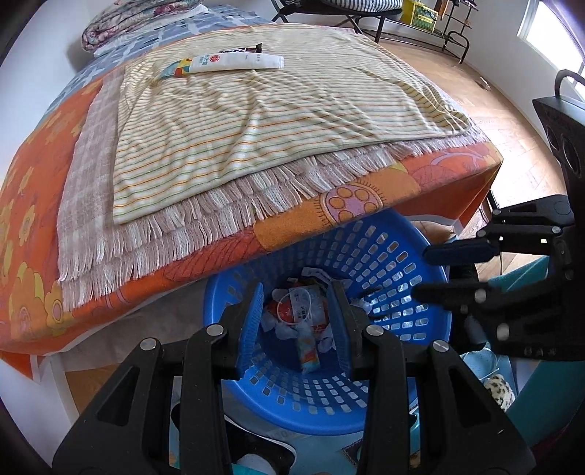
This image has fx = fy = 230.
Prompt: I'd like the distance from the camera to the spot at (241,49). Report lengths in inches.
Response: about 10.1 inches

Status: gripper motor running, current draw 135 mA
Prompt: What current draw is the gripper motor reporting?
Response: 135 mA

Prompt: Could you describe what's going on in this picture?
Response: A black gripper is held over a round blue basket with some wrapper-like litter in it, on the floor beside a table. The table has an orange patterned cover and a striped, fringed cloth, with a few small items near its far end. More objects, including a chair or stand with dark metal legs, can be seen in the background.

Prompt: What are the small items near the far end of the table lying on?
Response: A striped cloth

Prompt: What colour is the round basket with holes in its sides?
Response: Blue

